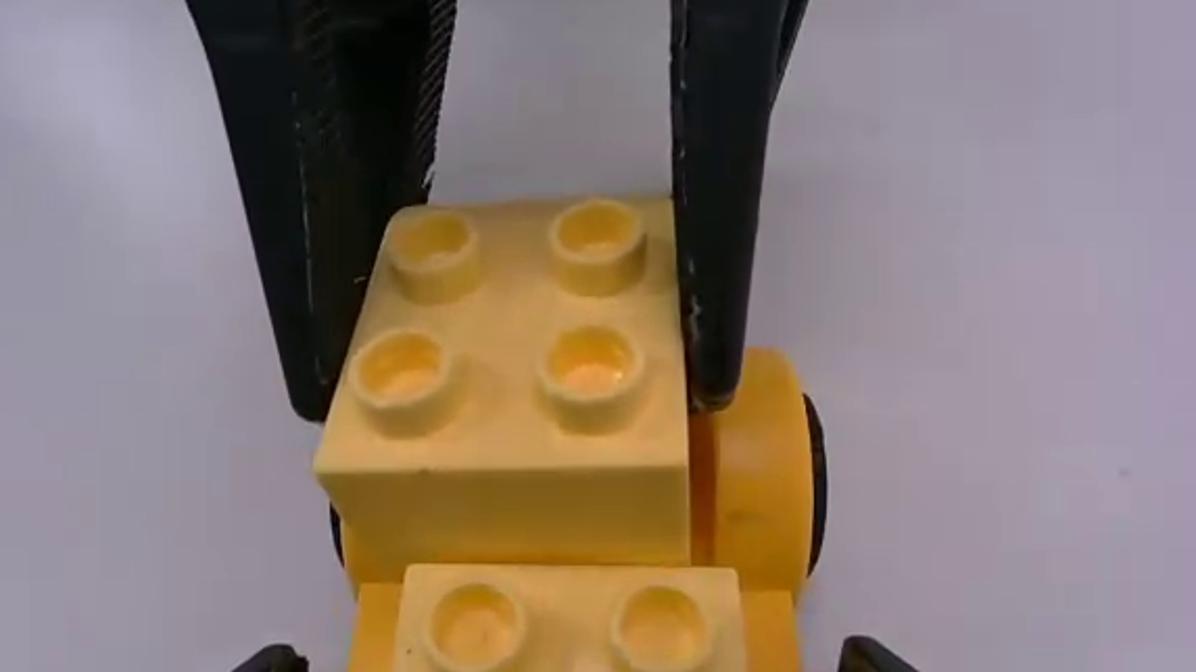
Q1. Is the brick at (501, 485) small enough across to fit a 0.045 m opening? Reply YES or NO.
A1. YES

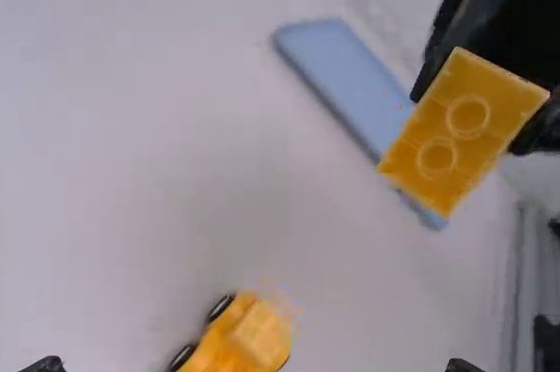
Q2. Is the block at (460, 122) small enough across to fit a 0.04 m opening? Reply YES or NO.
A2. YES

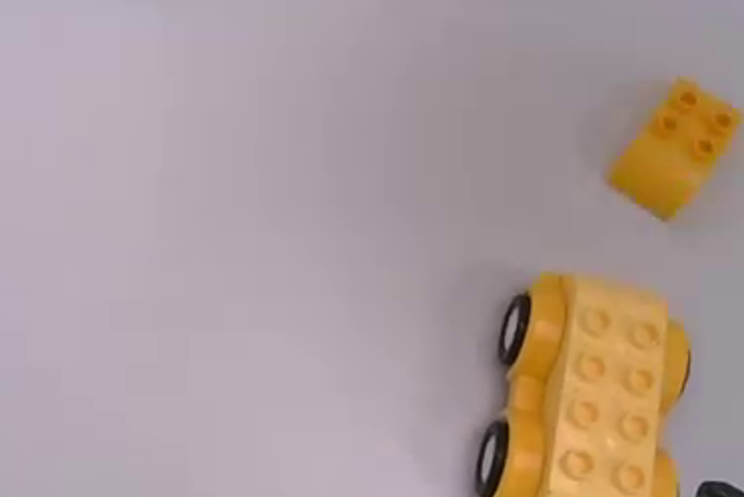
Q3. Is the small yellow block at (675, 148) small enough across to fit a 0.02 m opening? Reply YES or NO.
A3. NO

